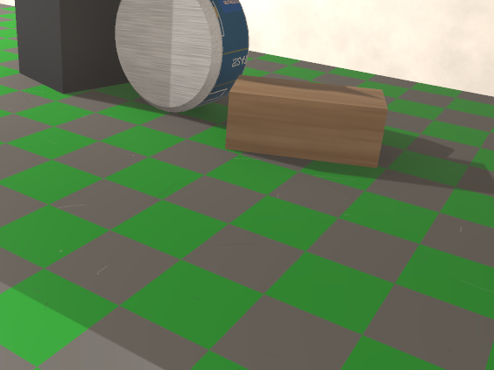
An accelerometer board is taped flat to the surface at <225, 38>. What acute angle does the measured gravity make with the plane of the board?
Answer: Roughly 11 degrees
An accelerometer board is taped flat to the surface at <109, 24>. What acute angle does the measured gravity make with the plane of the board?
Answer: Roughly 0 degrees
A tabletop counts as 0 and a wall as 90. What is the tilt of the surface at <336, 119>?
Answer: Roughly 90 degrees
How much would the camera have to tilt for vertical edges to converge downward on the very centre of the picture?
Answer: Roughly 65 degrees
